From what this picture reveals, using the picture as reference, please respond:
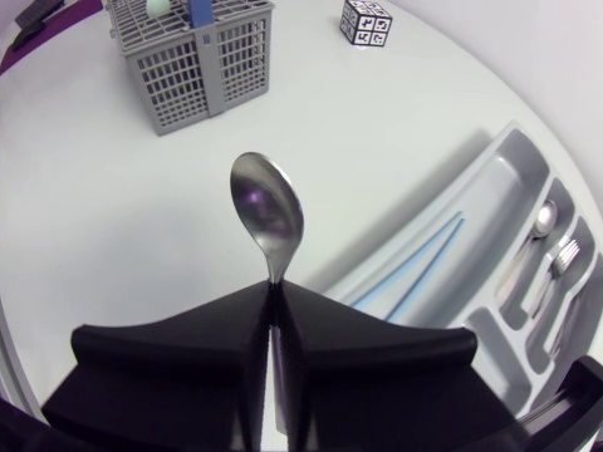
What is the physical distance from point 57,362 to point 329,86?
442 mm

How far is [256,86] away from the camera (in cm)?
29.1

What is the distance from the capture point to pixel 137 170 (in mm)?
259

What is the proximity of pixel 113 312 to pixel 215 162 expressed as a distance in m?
0.17

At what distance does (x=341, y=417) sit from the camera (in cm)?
3.6

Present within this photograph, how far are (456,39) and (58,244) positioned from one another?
775 mm

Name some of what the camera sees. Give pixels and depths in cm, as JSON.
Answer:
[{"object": "spoon", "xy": [265, 215], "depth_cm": 9.9}, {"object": "drawer tray", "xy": [491, 206], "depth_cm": 28.9}]

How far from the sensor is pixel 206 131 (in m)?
0.28

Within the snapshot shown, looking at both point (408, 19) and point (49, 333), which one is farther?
point (408, 19)

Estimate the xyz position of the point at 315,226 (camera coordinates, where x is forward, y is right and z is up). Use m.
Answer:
(0.256, 0.013, -0.001)

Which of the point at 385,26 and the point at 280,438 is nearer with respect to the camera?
the point at 280,438

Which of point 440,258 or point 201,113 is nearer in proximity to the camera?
point 440,258

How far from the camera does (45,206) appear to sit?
0.751ft

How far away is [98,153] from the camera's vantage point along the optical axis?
26.2cm

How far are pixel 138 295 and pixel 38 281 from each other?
0.434 feet

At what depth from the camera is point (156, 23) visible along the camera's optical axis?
7.30 inches

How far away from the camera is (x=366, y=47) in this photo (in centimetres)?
38.7

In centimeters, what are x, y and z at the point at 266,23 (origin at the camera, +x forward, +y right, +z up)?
(22.0, -2.9, 19.2)
